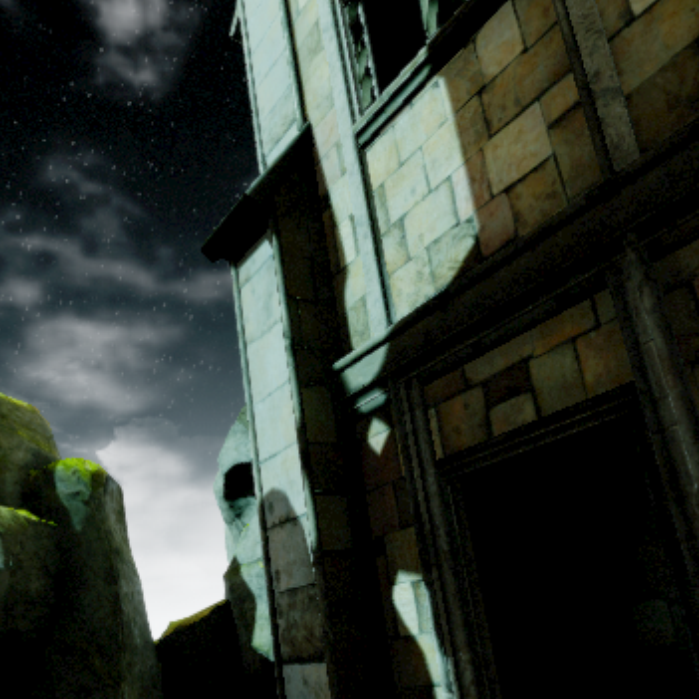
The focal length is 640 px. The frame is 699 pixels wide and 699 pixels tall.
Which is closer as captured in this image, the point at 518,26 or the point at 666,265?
the point at 666,265

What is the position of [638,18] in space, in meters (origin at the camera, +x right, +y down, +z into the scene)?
(1.60, -1.78, 3.85)

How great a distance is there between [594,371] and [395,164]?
101 inches

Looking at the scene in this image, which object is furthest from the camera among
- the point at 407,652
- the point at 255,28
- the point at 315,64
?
the point at 255,28

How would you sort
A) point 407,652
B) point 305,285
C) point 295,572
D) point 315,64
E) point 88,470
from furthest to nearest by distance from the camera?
point 88,470
point 315,64
point 305,285
point 295,572
point 407,652

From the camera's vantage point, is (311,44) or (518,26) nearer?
(518,26)

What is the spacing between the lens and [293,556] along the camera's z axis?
482 centimetres

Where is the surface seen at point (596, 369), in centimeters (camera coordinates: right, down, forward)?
(140, 13, 363)

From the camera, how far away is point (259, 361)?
5648 mm

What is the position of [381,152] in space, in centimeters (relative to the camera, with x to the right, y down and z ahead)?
(26, -156, 556)

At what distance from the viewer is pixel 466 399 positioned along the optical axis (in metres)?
4.36

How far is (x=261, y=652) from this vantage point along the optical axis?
25.5ft

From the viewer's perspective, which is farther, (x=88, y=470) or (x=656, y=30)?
(x=88, y=470)

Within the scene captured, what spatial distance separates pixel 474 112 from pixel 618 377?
88.6 inches

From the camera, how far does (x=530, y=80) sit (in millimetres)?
4399

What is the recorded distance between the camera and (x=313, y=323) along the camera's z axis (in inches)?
216

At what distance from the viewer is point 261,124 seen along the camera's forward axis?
7.22 metres

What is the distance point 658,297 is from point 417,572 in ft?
8.03

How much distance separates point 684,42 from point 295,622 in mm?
4400

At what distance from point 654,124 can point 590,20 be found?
0.85 metres

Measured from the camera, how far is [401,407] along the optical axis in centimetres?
470

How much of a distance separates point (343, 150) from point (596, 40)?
244cm

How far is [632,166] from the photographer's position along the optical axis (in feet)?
11.3
